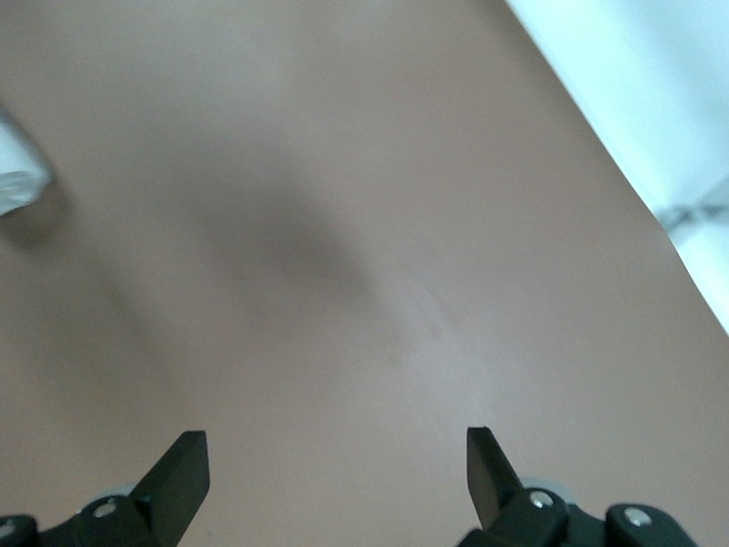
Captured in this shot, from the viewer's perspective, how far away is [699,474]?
41.4 centimetres

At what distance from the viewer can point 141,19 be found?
1.356 feet

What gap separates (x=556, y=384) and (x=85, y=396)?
440 mm

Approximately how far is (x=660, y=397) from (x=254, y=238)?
41.2 cm

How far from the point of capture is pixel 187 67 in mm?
413

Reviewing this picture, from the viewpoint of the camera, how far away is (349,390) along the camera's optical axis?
0.41 metres

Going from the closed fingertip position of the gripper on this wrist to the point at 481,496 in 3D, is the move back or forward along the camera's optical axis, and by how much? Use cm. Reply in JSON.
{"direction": "back", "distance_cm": 3.2}

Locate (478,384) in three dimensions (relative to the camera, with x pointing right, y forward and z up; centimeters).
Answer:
(10.5, 41.2, -10.2)

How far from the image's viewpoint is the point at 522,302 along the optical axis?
41.5cm

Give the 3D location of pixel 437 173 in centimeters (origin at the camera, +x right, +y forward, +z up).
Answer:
(6.7, 41.6, 9.6)

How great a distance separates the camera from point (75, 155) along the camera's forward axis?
0.41 meters

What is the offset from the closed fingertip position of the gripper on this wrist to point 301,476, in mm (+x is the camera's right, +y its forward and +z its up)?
(-51, 244, -128)

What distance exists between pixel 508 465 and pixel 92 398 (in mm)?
412

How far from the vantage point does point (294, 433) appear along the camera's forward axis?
40.8cm

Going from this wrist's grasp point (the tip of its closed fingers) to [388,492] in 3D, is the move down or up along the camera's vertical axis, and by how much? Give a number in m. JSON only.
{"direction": "down", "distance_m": 0.143}

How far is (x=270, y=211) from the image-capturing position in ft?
1.35

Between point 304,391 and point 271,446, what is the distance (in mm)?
59

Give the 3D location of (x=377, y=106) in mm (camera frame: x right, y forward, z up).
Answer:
(10, 416, 160)

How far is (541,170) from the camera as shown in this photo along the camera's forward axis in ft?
1.37

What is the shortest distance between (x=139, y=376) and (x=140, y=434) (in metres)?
0.05

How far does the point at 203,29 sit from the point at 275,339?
301 mm

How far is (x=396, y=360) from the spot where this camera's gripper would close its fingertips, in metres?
0.25
